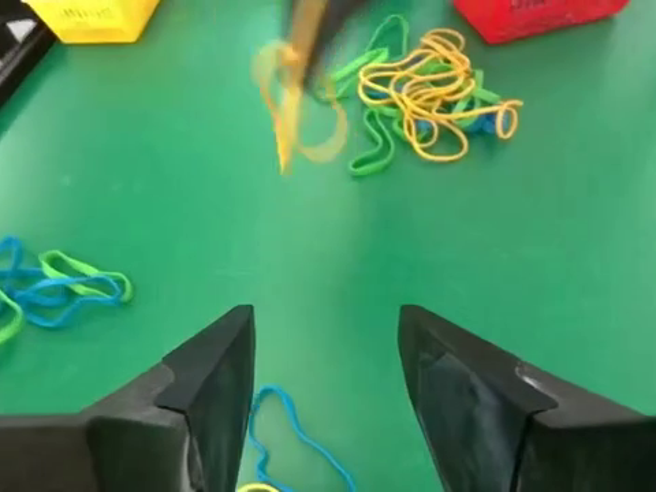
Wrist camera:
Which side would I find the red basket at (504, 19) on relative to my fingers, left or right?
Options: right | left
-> right
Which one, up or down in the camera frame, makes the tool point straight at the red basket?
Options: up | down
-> up
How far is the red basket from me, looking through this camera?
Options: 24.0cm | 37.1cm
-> 37.1cm
